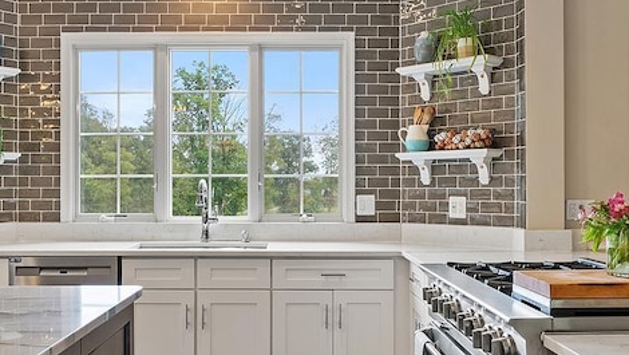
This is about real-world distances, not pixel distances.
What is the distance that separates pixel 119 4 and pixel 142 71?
43 centimetres

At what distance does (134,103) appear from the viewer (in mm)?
4359

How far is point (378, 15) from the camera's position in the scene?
430 cm

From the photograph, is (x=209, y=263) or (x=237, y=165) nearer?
(x=209, y=263)

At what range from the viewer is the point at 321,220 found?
14.2 feet

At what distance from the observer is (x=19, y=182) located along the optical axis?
4.26 metres

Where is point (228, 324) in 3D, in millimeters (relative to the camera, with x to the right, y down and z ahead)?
(-465, 793, 3673)

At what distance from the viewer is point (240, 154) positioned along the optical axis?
4370 mm

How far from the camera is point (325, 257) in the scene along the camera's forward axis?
3.69m

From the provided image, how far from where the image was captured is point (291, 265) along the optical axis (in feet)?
12.1

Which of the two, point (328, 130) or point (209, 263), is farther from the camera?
point (328, 130)

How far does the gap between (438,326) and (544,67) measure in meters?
1.68

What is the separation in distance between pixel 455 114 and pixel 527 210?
705mm

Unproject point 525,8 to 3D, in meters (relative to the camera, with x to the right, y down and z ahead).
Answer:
(1.12, -0.90, 3.72)

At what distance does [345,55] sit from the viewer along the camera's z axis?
432cm

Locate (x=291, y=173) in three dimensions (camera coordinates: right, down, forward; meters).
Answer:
(-0.15, -0.02, 4.37)

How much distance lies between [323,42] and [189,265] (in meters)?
1.64

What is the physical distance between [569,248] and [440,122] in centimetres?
101

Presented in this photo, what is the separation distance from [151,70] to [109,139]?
0.52 meters

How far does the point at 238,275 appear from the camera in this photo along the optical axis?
3.67 meters

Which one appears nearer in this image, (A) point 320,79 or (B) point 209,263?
(B) point 209,263
